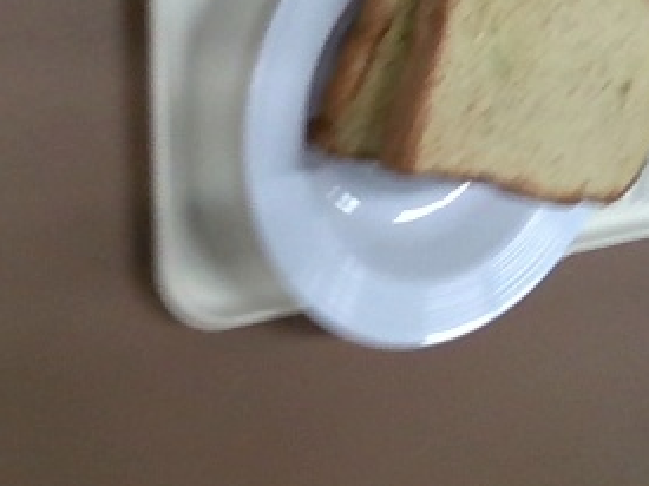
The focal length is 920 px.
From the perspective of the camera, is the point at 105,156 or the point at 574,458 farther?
the point at 574,458

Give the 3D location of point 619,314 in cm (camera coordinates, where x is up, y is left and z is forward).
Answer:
(-4.5, -18.5, 58.7)

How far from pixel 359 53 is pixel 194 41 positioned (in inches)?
2.76

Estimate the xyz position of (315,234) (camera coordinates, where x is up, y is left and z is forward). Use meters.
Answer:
(0.004, 0.005, 0.422)

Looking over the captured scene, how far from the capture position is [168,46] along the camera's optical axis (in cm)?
37.7

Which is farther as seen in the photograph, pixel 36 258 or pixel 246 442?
pixel 246 442

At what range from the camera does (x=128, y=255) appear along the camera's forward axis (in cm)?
39.6

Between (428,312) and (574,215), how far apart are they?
0.341 ft

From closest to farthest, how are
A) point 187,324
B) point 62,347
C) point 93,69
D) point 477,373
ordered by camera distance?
point 93,69 < point 62,347 < point 187,324 < point 477,373

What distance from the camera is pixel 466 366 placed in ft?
1.728

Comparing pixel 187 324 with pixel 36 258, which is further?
pixel 187 324

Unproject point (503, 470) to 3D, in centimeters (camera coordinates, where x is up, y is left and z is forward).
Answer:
(-13.9, -10.9, 56.9)

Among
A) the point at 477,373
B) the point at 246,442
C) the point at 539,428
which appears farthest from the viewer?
the point at 539,428

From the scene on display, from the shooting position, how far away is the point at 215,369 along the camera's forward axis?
0.437 meters

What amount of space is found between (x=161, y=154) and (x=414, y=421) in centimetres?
22.5

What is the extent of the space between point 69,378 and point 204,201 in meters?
0.098

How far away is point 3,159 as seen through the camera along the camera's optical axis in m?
0.354

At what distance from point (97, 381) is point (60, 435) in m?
0.029

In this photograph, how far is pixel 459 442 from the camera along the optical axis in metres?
0.541

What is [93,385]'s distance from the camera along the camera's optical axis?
403 millimetres

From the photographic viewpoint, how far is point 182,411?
43.3 cm

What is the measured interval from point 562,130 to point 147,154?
18.0 centimetres

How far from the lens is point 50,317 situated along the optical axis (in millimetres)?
383
